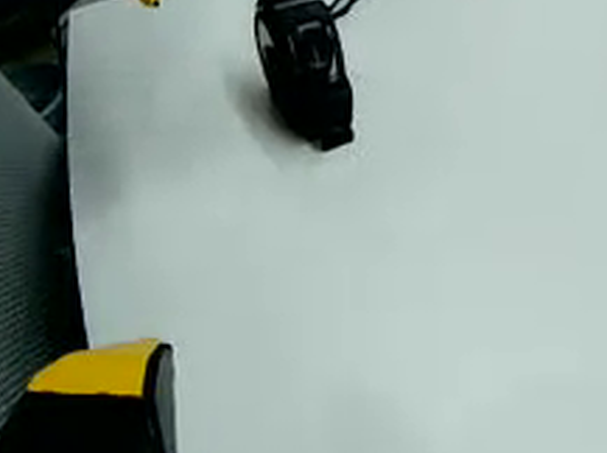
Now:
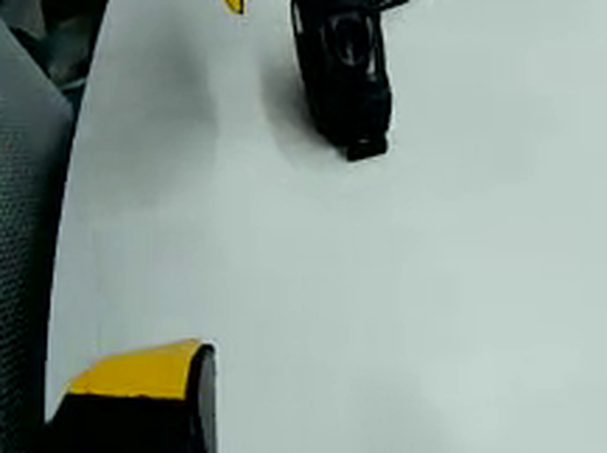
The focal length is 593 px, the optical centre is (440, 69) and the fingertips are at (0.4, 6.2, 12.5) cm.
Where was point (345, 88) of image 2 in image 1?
[313, 88]
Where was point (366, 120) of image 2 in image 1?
[333, 113]
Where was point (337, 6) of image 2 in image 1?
[302, 18]
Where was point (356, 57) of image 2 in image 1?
[321, 60]
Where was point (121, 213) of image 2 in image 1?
[112, 225]
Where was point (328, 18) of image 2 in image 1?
[295, 28]
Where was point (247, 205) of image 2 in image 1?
[228, 207]
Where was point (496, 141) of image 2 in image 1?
[445, 126]
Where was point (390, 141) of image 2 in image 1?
[355, 131]
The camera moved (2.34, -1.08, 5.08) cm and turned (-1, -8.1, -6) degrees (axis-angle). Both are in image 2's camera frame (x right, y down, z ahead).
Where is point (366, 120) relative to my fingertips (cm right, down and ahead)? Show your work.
Same point in image 1: (333, 113)
Lens distortion: small
Without the rotation = (333, 113) rotated by (1, 8.1, 6) degrees = (414, 95)
Disparity in x = 414 - 366 = 48 px
Pixels from centre = 414 - 440 = -26 px
Depth = (focal length * move right - pixels from centre * move ahead) / disparity = (593 * 2.34 - (-26) * 5.08) / 48 = (1387.62 - (-132.08)) / 48 = 1519.7 / 48 = 31.7 cm
Right of the camera = (x - centre x) * depth / focal length = (366 - 440) * 31.7 / 593 = -4.0 cm
Down from the camera = (y - centre y) * depth / focal length = (120 - 69) * 31.7 / 593 = 2.7 cm
Offset = (right, down, depth) - fingertips = (-4.0, 2.7, 31.7) - (0.4, 6.2, 12.5) = (-4.4, -3.5, 19.2) cm
Between the fingers? no
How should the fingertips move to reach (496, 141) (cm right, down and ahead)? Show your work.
Same point in image 1: (445, 126)
Lens distortion: small
Without the rotation = (445, 126) rotated by (1, 8.1, 6) degrees = (524, 121)
Disparity in x = 524 - 496 = 28 px
Pixels from centre = 524 - 440 = 84 px
Depth = (focal length * move right - pixels from centre * move ahead) / disparity = (593 * 2.34 - 84 * 5.08) / 28 = (1387.62 - 426.72) / 28 = 960.9 / 28 = 34.3 cm
Right of the camera = (x - centre x) * depth / focal length = (496 - 440) * 34.3 / 593 = 3.2 cm
Down from the camera = (y - centre y) * depth / focal length = (141 - 69) * 34.3 / 593 = 4.2 cm
Offset = (right, down, depth) - fingertips = (3.2, 4.2, 34.3) - (0.4, 6.2, 12.5) = (2.8, -2.0, 21.8) cm
Between the fingers? no
